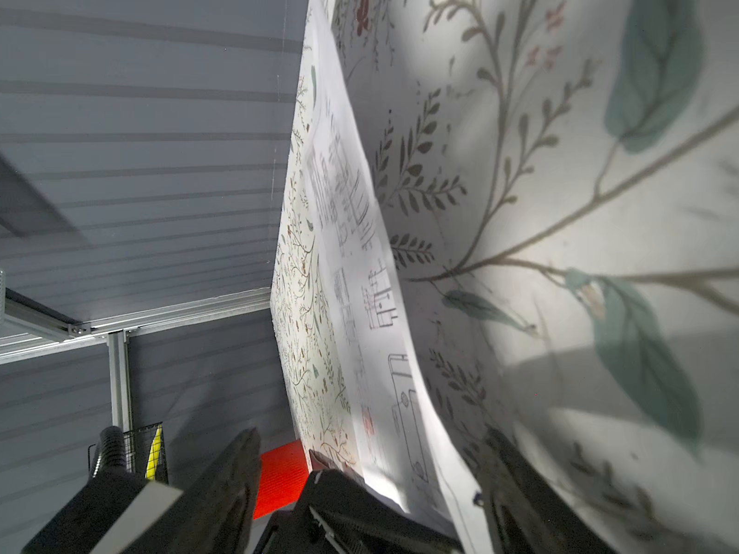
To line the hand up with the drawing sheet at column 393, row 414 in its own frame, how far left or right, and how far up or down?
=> 1.5 centimeters to the right; 6.8 centimeters down
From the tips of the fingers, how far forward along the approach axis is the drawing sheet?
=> about 6.8 centimeters
